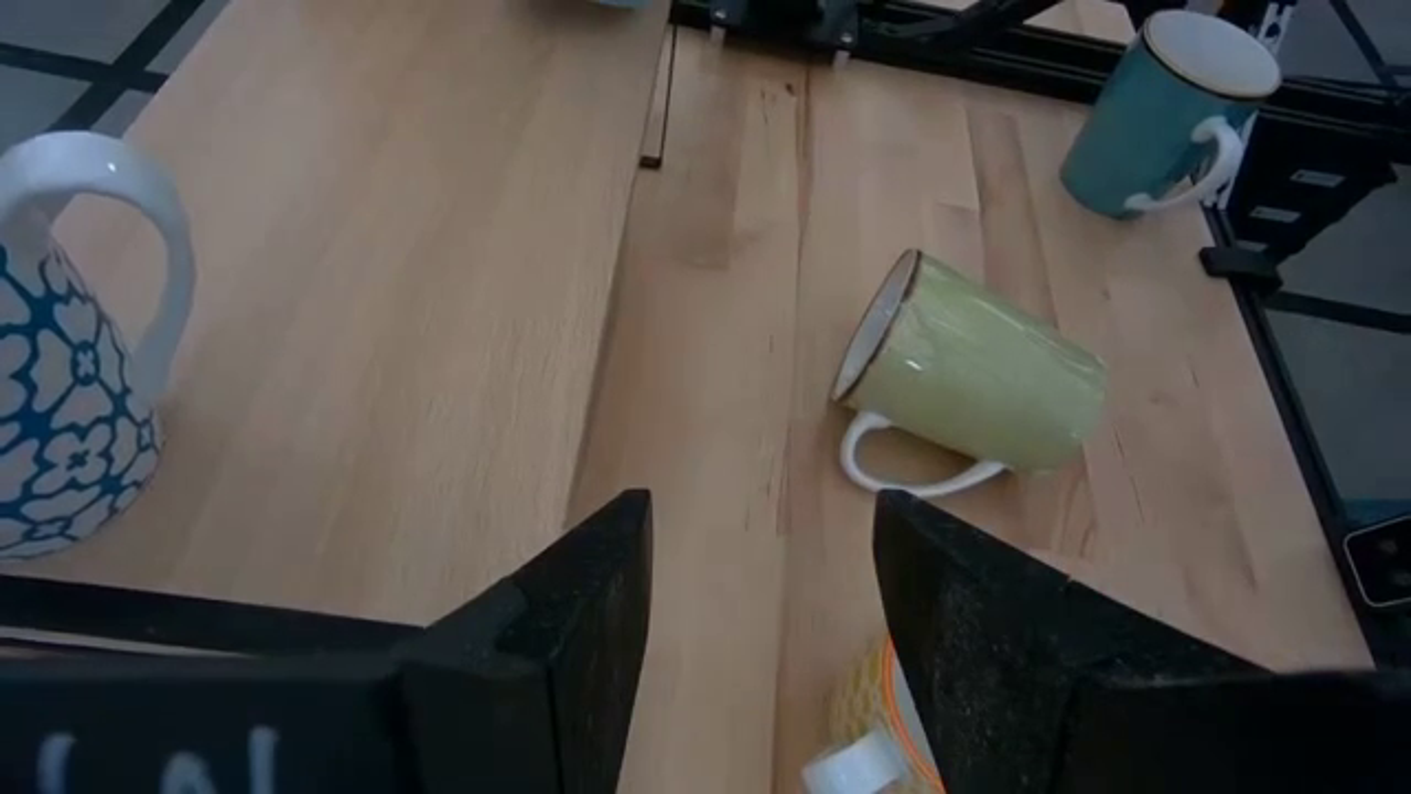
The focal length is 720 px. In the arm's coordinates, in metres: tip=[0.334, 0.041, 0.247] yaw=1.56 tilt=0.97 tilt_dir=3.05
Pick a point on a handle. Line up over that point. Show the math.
Handle: at (67, 164)
Where the gripper would land: (670, 778)
Error right in the picture ≈ -0.140 m
Error up in the picture ≈ 0.072 m
Picture right, in the arm's axes = (cos(yaw), sin(yaw)) = (cos(1.56), sin(1.56)) = (0.011, 1.000)
Picture up, in the arm's axes = (-sin(yaw), cos(yaw)) = (-1.000, 0.011)
Move = error right · picture right + error up · picture up = -0.140 · (0.011, 1.000) + 0.072 · (-1.000, 0.011) = (-0.074, -0.139) m
Goal = tip + move = (0.334, 0.041) + (-0.074, -0.139) = (0.260, -0.098) m
Distance to move = √((-0.074)² + (-0.139)²) = 0.157 m
Lined up before the move (within 0.02 m)? 0.157 ≥ 0.02, so no
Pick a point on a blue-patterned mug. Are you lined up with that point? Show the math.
Blue-patterned mug: at (80, 389)
Where the gripper would land: (670, 778)
Error right in the picture ≈ -0.155 m
Error up in the picture ≈ 0.050 m
Picture right, in the arm's axes = (cos(yaw), sin(yaw)) = (cos(1.56), sin(1.56)) = (0.011, 1.000)
Picture up, in the arm's axes = (-sin(yaw), cos(yaw)) = (-1.000, 0.011)
Move = error right · picture right + error up · picture up = -0.155 · (0.011, 1.000) + 0.050 · (-1.000, 0.011) = (-0.052, -0.154) m
Goal = tip + move = (0.334, 0.041) + (-0.052, -0.154) = (0.282, -0.113) m
Distance to move = √((-0.052)² + (-0.154)²) = 0.163 m
Lined up (within 0.02 m)? 0.163 ≥ 0.02, so no
